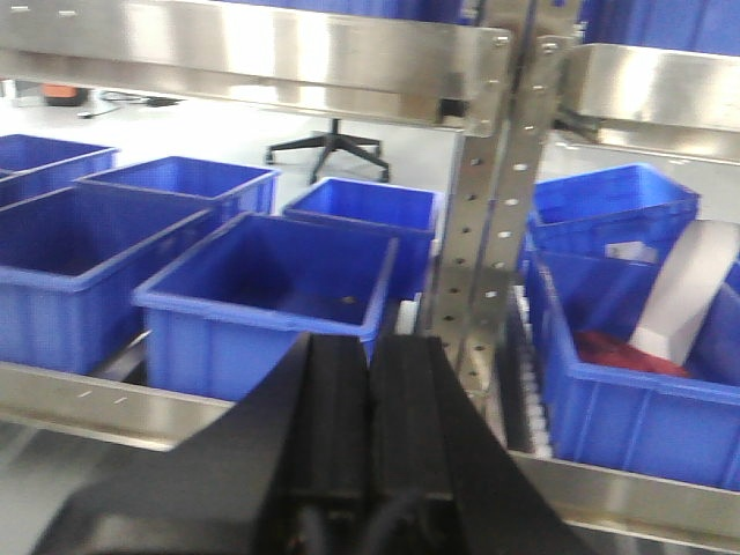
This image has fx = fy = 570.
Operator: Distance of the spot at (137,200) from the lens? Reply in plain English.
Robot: The camera is separated from the spot at (137,200) by 1.37 m.
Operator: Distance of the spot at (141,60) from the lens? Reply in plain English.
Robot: The camera is separated from the spot at (141,60) by 0.68 m.
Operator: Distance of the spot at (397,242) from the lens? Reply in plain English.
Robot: The camera is separated from the spot at (397,242) by 1.24 m.
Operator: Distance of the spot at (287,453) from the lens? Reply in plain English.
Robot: The camera is separated from the spot at (287,453) by 0.08 m.
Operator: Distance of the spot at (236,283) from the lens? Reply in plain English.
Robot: The camera is separated from the spot at (236,283) by 1.31 m.
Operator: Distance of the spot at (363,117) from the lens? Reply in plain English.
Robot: The camera is separated from the spot at (363,117) by 0.67 m.
